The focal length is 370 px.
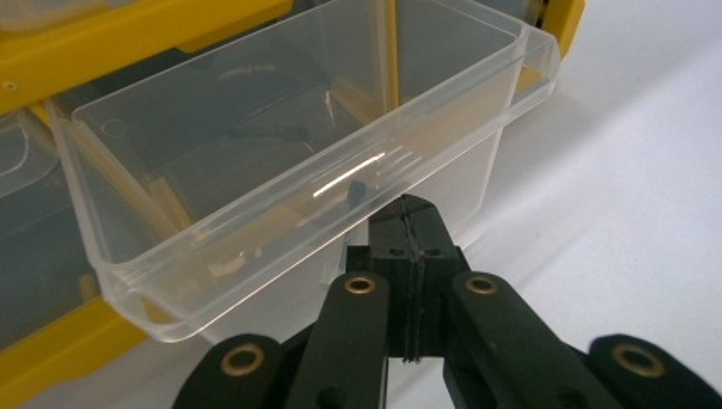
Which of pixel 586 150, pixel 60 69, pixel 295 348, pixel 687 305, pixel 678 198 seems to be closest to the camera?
pixel 295 348

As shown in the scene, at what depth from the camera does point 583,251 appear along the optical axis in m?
0.174

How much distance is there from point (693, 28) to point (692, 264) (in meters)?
0.215

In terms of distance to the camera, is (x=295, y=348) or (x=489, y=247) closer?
(x=295, y=348)

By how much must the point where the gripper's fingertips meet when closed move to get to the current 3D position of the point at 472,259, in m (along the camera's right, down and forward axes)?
(0.044, 0.019, 0.064)

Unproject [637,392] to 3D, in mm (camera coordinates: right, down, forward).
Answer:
(38, 26, 51)

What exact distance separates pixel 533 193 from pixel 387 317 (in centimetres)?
16.1

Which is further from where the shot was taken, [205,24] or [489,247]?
[489,247]

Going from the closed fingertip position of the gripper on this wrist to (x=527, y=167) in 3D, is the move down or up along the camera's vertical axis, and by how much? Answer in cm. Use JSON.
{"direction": "up", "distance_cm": 2.8}

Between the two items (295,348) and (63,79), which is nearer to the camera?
(295,348)

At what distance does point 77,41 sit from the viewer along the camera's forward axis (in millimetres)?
93

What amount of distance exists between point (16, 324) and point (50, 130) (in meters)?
0.129

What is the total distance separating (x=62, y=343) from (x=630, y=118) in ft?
1.024

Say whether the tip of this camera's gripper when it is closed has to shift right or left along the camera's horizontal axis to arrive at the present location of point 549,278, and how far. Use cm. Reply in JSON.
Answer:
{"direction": "right", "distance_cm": 7.6}

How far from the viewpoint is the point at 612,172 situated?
0.658 feet

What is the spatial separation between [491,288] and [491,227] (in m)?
0.123

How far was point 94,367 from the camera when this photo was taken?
0.158 metres

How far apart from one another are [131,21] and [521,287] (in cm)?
17.4

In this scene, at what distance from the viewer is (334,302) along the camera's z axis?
68mm

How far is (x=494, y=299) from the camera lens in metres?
0.068

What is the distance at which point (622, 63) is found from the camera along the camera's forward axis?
25.7 cm

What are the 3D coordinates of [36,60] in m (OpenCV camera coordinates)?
(-0.080, -0.036, 0.091)

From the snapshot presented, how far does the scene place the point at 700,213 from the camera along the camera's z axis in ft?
0.591

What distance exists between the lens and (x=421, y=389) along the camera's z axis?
0.144 metres

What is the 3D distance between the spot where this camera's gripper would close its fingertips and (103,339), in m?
0.130

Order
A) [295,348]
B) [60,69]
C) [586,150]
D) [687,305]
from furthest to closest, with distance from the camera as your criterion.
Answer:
[586,150] → [687,305] → [60,69] → [295,348]

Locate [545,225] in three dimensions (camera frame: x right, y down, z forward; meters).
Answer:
(0.092, 0.011, 0.185)
